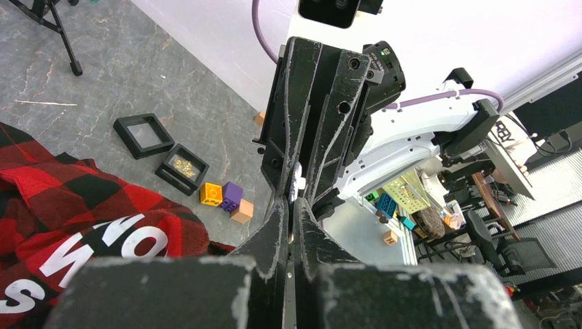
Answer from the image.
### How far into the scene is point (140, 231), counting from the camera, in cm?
Around 25.2 centimetres

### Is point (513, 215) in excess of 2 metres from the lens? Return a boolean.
True

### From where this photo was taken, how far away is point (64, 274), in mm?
Around 238 millimetres

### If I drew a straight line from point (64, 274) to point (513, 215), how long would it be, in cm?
Around 493.4 centimetres

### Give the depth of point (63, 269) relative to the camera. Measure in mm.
Around 238 millimetres

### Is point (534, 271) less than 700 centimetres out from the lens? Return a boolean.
True

